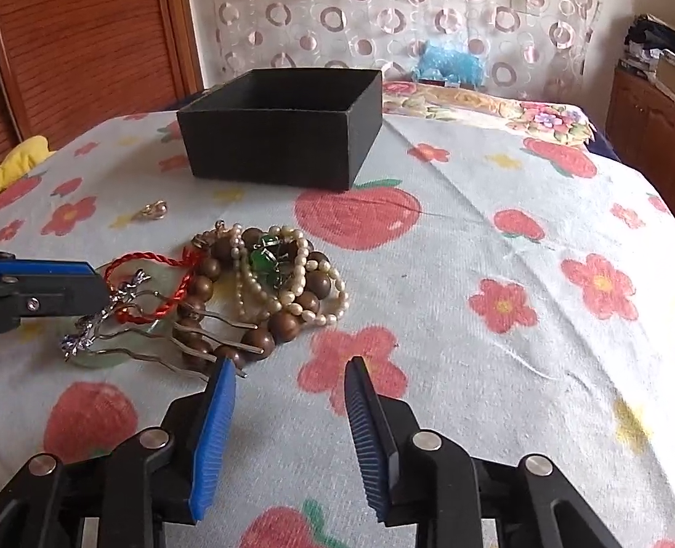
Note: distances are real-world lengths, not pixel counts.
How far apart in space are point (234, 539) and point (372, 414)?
6.9 cm

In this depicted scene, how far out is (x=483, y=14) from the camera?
154.5cm

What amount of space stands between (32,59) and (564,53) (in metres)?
2.26

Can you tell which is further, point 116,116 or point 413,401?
point 116,116

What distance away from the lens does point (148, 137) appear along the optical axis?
363 mm

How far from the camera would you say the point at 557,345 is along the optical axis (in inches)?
6.12

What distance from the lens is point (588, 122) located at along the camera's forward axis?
1.04 meters

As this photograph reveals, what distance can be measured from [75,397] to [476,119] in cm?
125.8

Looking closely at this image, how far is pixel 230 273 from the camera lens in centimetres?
19.3

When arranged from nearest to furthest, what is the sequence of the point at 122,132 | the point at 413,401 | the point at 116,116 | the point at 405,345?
the point at 413,401
the point at 405,345
the point at 122,132
the point at 116,116

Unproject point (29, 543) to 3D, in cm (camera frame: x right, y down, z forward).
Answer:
(-4.8, 4.5, 3.4)

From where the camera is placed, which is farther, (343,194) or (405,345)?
(343,194)

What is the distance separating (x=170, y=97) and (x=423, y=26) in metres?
1.37

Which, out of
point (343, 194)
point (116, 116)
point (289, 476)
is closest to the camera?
point (289, 476)

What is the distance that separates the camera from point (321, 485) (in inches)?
4.61

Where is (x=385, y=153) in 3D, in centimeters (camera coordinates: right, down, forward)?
(4.0, -9.6, 29.4)

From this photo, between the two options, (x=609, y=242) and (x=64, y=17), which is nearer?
(x=609, y=242)

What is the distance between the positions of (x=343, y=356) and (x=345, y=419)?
0.095 feet

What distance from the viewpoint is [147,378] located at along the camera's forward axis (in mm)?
148

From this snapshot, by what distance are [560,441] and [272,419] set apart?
0.382 feet

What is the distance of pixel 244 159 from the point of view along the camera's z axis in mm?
252

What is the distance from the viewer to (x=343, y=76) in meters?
0.31

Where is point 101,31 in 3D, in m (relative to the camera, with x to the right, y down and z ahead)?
(-0.682, -0.743, 0.805)
